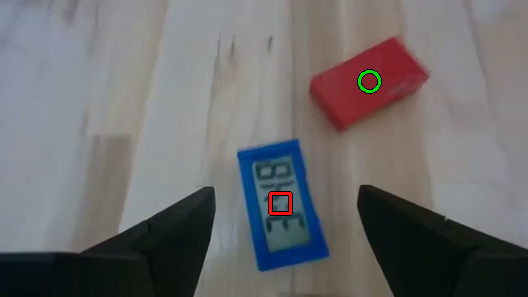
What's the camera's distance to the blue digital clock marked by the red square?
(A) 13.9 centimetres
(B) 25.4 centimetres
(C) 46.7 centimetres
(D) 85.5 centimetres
(A)
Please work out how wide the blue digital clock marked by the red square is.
3.3 centimetres
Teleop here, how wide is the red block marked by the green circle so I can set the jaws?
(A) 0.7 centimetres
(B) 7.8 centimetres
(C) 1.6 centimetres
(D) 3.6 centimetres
(D)
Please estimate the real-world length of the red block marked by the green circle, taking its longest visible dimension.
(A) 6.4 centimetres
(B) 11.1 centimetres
(A)
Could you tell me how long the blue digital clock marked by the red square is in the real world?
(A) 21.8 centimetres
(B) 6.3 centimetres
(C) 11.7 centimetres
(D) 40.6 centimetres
(B)
